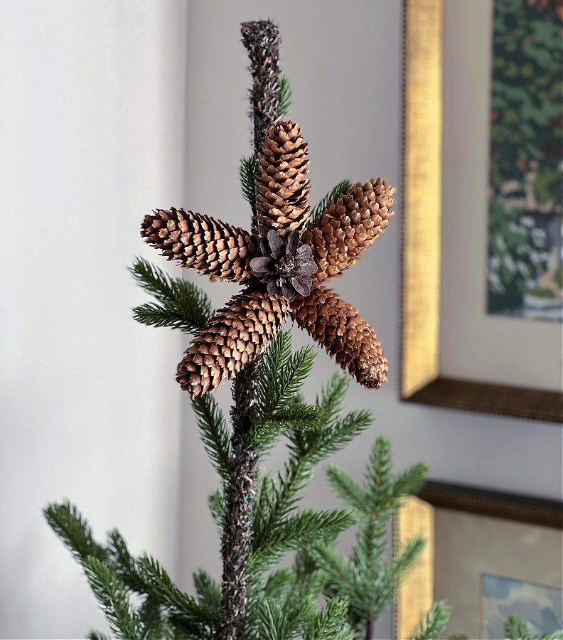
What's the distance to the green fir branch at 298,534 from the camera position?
It's about 105.3 cm away.

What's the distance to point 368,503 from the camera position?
It's about 125.2 cm away.

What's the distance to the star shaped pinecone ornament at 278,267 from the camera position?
It's about 93.3 cm away.

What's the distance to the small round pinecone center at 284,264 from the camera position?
It's about 93.1 cm away.

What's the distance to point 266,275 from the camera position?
It's about 93.7 cm away.

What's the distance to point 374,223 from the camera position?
It's about 94.3 cm away.

